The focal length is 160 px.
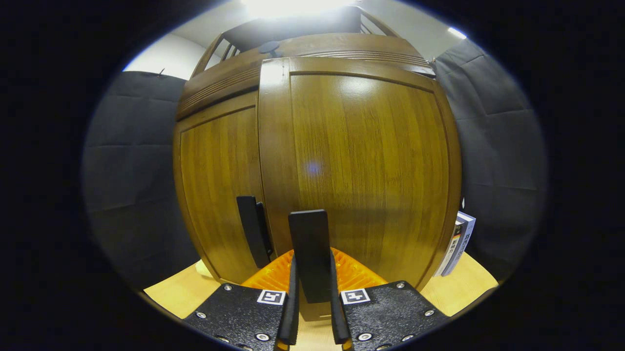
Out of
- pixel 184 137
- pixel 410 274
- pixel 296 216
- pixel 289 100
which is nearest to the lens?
pixel 296 216

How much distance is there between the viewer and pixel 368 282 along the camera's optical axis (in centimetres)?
7.4

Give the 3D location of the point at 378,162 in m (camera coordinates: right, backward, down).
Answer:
(0.075, -0.169, -0.023)

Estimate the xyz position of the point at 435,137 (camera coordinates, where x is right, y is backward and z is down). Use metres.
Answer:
(0.163, -0.157, -0.063)

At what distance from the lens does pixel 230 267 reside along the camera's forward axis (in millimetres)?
271

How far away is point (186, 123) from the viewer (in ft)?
0.774

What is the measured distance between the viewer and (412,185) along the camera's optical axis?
0.555 feet

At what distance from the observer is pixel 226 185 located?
0.235 m

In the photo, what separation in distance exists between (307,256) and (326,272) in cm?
2.9

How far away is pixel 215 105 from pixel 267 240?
11.41 inches

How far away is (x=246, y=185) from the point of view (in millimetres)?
228

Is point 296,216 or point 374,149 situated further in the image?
point 374,149

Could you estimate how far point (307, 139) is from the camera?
0.540ft

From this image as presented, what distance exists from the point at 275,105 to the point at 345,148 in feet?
0.310

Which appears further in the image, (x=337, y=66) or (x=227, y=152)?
(x=227, y=152)

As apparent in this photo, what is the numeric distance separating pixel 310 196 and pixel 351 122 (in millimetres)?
106

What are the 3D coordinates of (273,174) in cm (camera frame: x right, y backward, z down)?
(-4.2, -15.9, -0.5)

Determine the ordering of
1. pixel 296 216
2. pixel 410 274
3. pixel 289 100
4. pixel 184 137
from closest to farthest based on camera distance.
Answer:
pixel 296 216 < pixel 289 100 < pixel 410 274 < pixel 184 137

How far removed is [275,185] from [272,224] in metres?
0.049

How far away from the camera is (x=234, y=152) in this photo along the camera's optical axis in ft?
0.742

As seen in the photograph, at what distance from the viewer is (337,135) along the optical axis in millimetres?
166

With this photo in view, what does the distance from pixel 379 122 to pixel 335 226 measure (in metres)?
0.150
